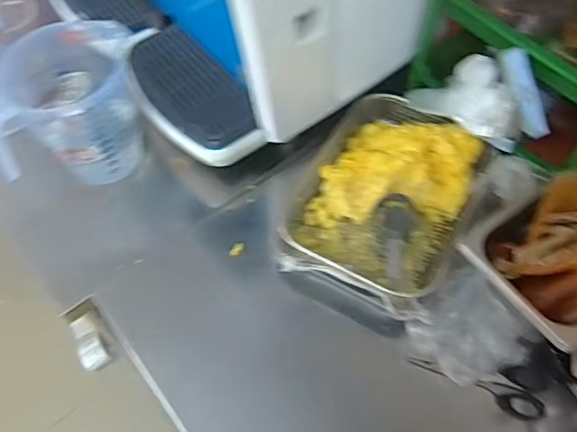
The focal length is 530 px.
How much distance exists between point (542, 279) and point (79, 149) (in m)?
0.610

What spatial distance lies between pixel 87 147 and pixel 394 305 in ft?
1.526

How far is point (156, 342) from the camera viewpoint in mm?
939

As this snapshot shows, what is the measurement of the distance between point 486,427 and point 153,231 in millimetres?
577

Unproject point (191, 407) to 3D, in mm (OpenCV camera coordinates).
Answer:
(-174, 344, 953)

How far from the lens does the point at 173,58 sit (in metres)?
0.789

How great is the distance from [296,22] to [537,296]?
0.402 m

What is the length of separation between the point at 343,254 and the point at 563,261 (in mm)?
264

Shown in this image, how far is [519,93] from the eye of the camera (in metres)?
0.635

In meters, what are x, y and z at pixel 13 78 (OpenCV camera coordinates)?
(-0.359, -0.179, 0.706)

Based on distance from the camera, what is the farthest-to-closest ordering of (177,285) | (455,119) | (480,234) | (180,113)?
1. (177,285)
2. (180,113)
3. (455,119)
4. (480,234)

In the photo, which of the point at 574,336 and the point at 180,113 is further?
the point at 180,113

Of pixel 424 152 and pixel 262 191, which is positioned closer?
pixel 424 152

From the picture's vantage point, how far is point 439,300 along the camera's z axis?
616mm

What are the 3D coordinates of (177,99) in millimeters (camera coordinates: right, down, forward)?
(-157, -167, 758)

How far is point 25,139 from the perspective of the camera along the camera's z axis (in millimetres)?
756

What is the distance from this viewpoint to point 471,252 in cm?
58.1

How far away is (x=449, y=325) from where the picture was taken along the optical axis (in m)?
0.577

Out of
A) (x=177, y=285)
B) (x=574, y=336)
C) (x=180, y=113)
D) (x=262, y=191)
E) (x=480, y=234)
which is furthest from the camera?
(x=177, y=285)

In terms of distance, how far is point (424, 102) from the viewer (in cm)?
70.0

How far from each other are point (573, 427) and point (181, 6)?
0.800 meters

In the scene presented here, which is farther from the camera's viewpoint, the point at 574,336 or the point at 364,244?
the point at 364,244

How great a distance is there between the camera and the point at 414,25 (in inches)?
28.36
